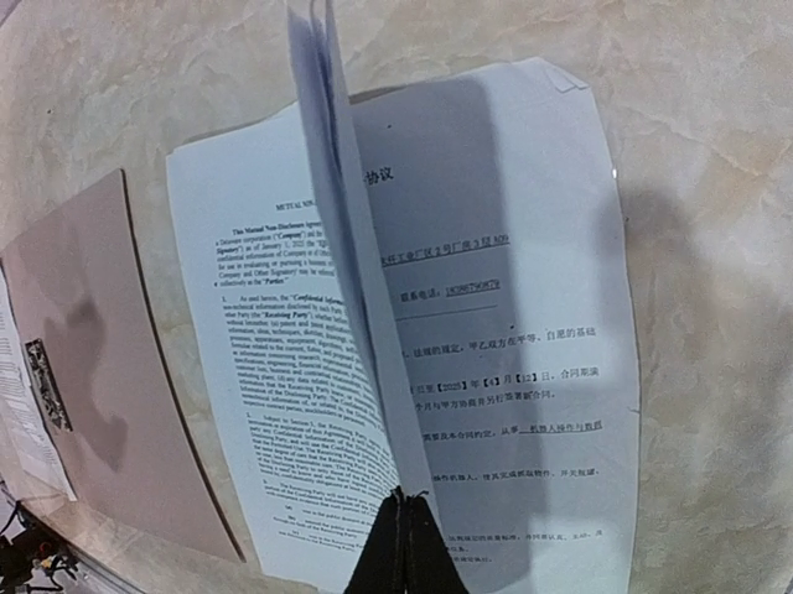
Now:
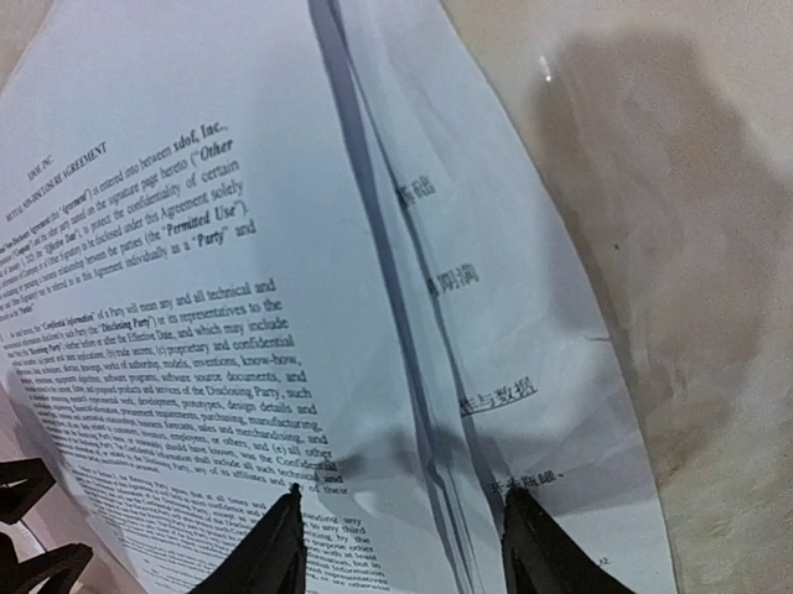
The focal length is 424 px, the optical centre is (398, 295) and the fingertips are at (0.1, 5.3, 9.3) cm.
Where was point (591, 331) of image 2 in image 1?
[631, 405]
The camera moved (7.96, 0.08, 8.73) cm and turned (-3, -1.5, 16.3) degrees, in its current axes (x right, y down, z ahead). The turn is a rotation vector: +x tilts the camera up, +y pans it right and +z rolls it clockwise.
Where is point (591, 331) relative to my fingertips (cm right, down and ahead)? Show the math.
Same point in image 1: (631, 405)
Lens distortion: too large to triangulate
Depth by eye ≈ 7.6 cm
Right of the camera ≈ 3.7 cm
Down from the camera ≈ 0.7 cm
Offset = (right, down, depth) - fingertips = (3.7, 0.7, 7.6) - (0.1, 5.3, 9.3) = (3.6, -4.6, -1.7) cm
Between the fingers? no
